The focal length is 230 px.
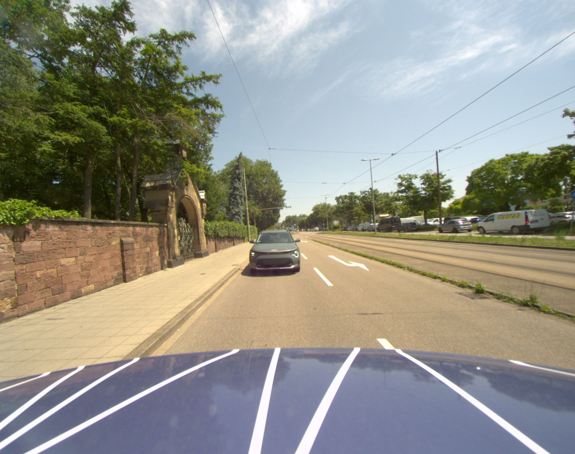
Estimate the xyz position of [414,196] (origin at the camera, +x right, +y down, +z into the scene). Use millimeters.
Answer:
(19321, -4627, 36909)

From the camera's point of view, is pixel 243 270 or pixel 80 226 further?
pixel 243 270

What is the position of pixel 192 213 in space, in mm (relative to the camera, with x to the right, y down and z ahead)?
(-5677, -801, 13652)

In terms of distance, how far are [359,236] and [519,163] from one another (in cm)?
3868

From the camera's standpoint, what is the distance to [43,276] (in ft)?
15.4

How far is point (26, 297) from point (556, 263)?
14.8 m

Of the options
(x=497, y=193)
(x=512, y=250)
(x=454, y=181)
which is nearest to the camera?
(x=512, y=250)

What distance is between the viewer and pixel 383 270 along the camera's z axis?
9.19 m

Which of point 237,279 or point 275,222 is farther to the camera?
point 275,222

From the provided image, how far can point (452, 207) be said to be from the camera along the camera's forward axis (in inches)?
2520

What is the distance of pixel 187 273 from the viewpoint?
362 inches

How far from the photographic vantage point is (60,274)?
16.6ft

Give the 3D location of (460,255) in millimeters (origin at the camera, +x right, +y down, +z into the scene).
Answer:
(8148, 1339, 11489)

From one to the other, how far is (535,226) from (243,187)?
111 ft

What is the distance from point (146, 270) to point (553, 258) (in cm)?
1524

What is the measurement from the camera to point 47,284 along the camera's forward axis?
474cm

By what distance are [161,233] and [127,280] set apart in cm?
295

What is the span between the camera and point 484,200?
159 feet

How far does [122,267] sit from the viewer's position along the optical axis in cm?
696

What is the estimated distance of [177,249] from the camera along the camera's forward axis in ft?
35.5

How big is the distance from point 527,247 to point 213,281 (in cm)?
1399

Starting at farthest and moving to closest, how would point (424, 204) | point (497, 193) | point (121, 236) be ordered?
1. point (497, 193)
2. point (424, 204)
3. point (121, 236)

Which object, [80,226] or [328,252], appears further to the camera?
[328,252]
